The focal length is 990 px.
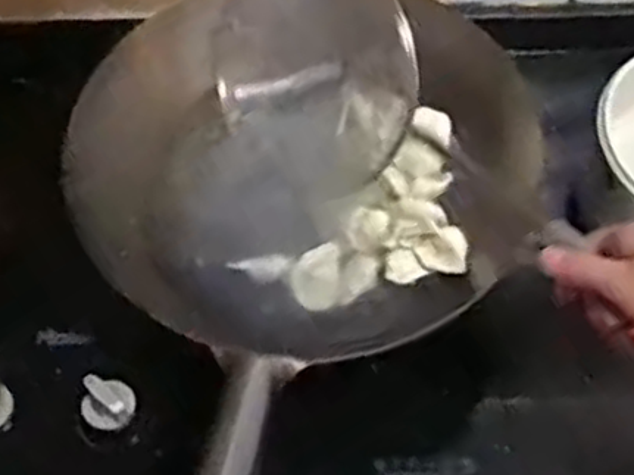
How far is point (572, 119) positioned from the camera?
1.028 meters

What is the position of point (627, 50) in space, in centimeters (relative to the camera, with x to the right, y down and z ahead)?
(31.3, -18.9, 98.6)

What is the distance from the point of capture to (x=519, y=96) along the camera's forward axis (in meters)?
0.787

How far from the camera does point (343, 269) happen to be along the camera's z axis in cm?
76.1

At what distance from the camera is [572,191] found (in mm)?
914

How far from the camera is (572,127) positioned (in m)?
1.030

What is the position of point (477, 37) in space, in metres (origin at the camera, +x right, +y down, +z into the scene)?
(0.128, -0.160, 0.782)

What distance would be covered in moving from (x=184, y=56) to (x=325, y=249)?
0.636 ft

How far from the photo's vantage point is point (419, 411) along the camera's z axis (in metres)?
0.793

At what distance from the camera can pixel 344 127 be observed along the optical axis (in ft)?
2.602

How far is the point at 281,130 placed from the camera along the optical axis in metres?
0.790

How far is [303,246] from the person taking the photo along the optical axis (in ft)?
2.532

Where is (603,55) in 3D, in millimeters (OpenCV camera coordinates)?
(291, -186, 994)
